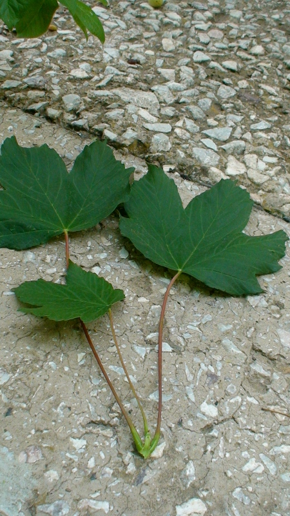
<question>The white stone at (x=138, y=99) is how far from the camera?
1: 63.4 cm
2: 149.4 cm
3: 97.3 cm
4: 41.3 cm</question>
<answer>1</answer>
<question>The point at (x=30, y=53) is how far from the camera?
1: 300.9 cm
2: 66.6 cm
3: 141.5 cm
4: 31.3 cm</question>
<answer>2</answer>
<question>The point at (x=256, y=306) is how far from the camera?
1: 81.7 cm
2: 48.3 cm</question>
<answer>2</answer>
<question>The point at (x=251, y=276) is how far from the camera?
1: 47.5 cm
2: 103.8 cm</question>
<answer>1</answer>
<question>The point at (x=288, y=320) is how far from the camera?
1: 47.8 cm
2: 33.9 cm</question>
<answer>1</answer>
